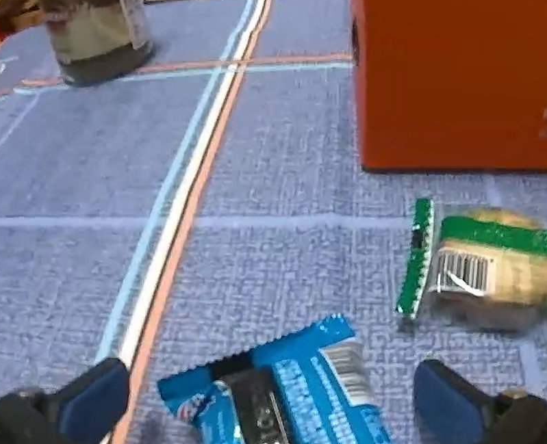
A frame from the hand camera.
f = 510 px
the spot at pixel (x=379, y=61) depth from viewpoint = 21 cm
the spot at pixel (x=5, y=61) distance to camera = 45 cm
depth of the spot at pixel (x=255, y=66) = 35 cm
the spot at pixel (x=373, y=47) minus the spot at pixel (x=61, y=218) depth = -5 cm
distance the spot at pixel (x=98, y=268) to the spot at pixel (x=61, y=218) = 5 cm
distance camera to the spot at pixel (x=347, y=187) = 25 cm
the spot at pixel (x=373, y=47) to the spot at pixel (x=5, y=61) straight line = 41 cm
